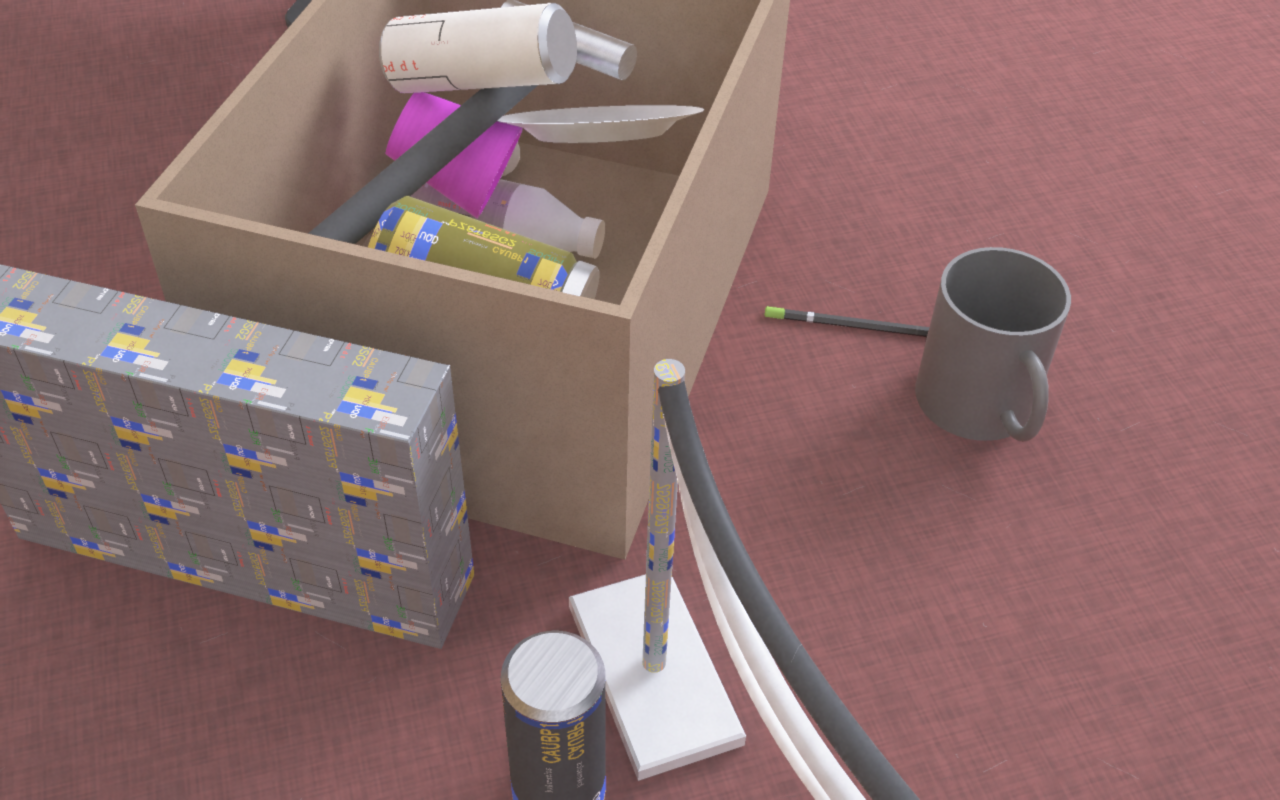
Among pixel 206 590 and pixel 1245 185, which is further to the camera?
pixel 1245 185

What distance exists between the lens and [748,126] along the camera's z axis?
38.80 inches

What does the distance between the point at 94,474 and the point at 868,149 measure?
0.701 metres

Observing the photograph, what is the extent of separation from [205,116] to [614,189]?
37.3 cm

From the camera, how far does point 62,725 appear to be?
0.821m

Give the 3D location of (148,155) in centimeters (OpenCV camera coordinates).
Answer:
(-41.9, -20.8, 118.5)

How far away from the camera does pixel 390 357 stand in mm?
756

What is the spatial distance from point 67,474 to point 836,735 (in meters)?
0.522

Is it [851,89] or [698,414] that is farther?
[851,89]

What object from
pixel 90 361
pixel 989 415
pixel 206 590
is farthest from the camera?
pixel 989 415

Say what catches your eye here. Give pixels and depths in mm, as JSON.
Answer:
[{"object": "box", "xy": [233, 455], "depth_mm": 770}, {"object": "mug", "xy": [985, 362], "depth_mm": 931}]

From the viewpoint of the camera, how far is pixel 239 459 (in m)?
0.771

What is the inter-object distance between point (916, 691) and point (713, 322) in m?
0.326

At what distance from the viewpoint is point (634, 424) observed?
0.831m

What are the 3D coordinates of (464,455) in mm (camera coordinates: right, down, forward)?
(-111, 35, 881)

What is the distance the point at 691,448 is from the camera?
64.8 centimetres

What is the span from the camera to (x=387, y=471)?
2.426ft

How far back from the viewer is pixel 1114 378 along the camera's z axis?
1.031 metres
